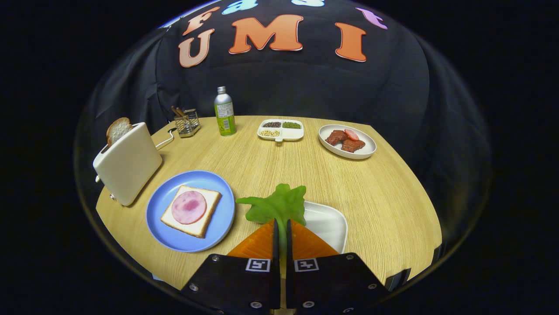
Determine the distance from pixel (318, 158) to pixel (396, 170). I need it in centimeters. Roughly 26.1 cm
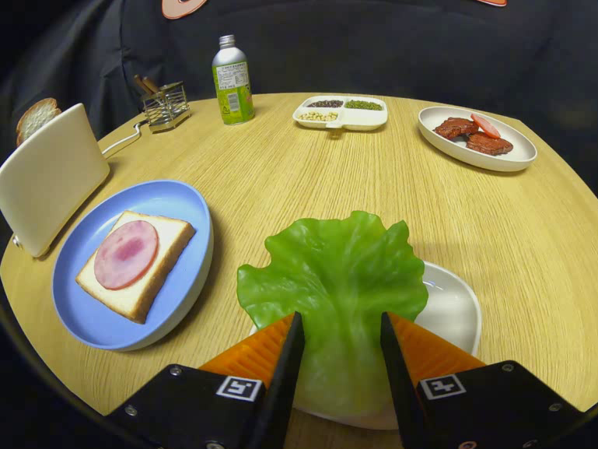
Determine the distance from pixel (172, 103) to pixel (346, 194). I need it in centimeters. Roughly 46.5 cm
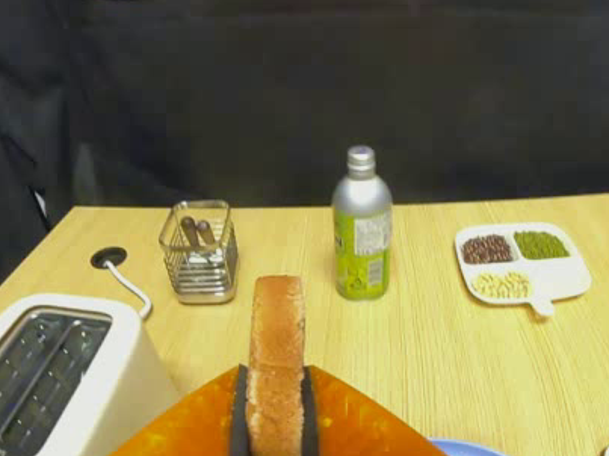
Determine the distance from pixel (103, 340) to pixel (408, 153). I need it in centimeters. Roughly 60.0 cm
